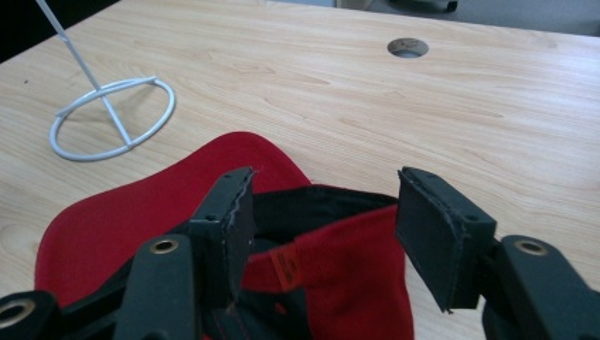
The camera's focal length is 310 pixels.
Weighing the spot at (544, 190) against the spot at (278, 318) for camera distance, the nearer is the spot at (278, 318).
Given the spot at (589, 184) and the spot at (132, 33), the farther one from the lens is the spot at (132, 33).
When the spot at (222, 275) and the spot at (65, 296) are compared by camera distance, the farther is the spot at (65, 296).
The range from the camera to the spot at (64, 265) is 0.22 metres.
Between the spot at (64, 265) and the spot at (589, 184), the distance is 0.39 metres.
